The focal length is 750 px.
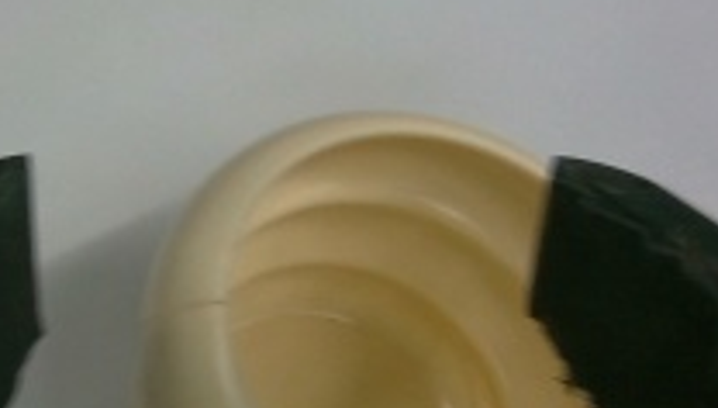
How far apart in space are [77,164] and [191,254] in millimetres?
126

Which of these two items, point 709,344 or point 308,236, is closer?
point 709,344

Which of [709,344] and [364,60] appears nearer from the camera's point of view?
[709,344]

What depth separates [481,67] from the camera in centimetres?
31.4

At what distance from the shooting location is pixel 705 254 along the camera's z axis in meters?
0.081

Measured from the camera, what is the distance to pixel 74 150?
0.785 ft

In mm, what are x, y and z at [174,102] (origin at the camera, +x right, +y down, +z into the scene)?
(-66, -37, 261)

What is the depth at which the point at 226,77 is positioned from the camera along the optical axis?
0.899 ft

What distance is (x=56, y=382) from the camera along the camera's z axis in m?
0.201

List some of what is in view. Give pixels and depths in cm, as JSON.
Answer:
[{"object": "cream ribbed pen holder", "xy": [350, 337], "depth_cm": 23.0}]

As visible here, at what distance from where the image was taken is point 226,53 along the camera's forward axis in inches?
11.02

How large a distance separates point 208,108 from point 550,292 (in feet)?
0.612

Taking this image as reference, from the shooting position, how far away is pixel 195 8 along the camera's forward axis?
287mm

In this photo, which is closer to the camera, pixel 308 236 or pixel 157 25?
pixel 308 236

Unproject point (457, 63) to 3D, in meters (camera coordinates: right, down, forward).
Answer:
(0.038, -0.056, 0.311)

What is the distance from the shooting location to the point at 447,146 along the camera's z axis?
0.533ft

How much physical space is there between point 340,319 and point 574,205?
0.143 m

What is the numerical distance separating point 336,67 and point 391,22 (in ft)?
0.122
